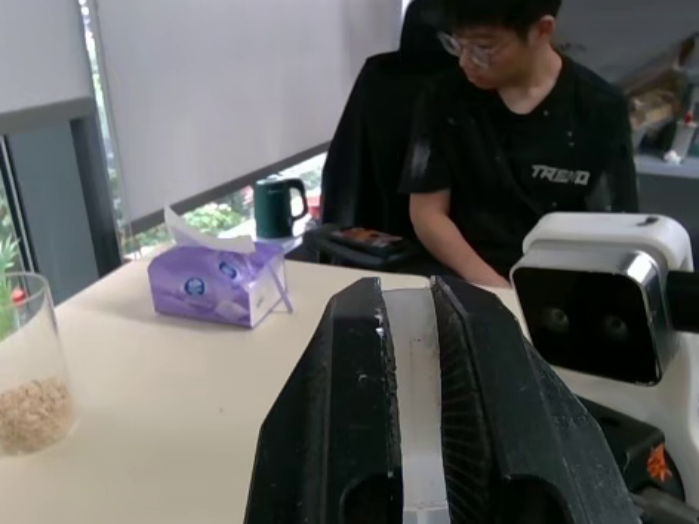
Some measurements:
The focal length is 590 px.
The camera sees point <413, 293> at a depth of 10.1 cm.
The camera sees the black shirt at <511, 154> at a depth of 106.6 cm.
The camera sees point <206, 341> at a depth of 57.0 cm.
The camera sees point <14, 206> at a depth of 101.3 cm.
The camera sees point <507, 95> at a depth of 105.4 cm.
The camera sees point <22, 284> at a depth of 43.6 cm.
